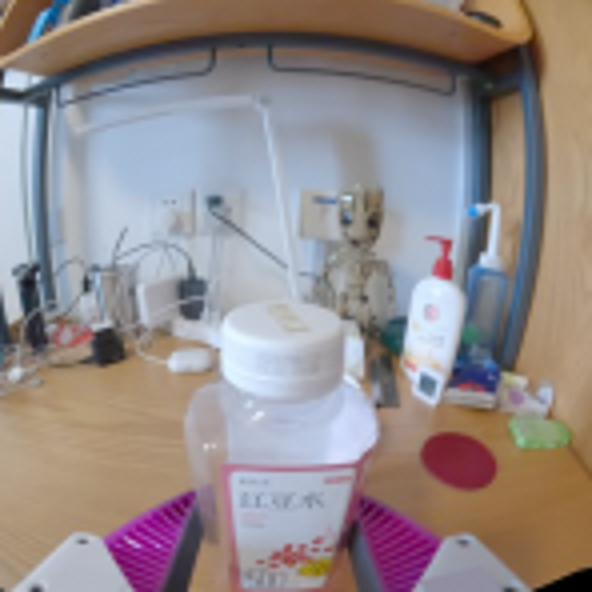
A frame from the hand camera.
<question>whether the spot at (x=354, y=114) is farther from the viewer than the spot at (x=522, y=562)
True or false?</question>
<answer>true</answer>
<question>Which one is more in the foreground, the spot at (x=110, y=550) or the spot at (x=218, y=174)?</question>
<answer>spot at (x=110, y=550)</answer>
<question>What's the distance between the spot at (x=478, y=202) and the spot at (x=218, y=174)? Give it in mm. Number only.</question>
<answer>460</answer>
<question>From the camera, how far is the spot at (x=478, y=202)? Give it in mm. Number only.</question>
<answer>554</answer>
